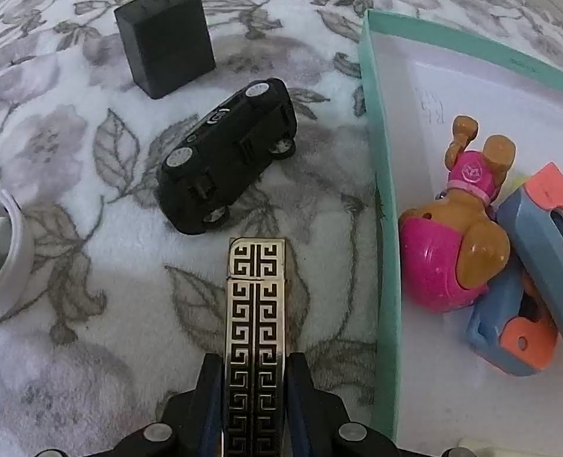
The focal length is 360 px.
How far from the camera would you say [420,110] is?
0.18 meters

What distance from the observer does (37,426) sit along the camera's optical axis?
0.10 m

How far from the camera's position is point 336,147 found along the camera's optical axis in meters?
0.17

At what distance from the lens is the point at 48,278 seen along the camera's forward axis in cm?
13.2

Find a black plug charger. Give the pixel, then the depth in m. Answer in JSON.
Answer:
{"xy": [165, 39], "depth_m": 0.153}

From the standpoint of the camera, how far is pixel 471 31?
226 mm

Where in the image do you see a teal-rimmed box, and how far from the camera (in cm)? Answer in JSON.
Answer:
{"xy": [382, 186], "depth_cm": 13.3}

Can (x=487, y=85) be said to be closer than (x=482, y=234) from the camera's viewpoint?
No

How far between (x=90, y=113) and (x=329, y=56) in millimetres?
140

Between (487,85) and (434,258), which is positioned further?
(487,85)

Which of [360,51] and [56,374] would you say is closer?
[56,374]

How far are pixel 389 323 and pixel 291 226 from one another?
58 millimetres

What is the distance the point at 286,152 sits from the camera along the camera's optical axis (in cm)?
15.5

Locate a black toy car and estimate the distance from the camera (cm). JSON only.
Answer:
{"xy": [229, 165], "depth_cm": 13.6}

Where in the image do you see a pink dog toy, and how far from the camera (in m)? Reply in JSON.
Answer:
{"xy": [461, 244], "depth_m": 0.104}

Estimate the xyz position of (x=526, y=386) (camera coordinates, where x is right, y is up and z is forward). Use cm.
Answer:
(10.7, -6.2, 11.7)

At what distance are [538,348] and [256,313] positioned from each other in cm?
10.7

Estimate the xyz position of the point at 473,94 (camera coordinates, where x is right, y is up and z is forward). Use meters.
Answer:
(0.118, 0.085, 0.188)

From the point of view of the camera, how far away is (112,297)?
5.13 inches

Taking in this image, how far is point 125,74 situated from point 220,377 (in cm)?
17.7

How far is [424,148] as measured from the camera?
166mm
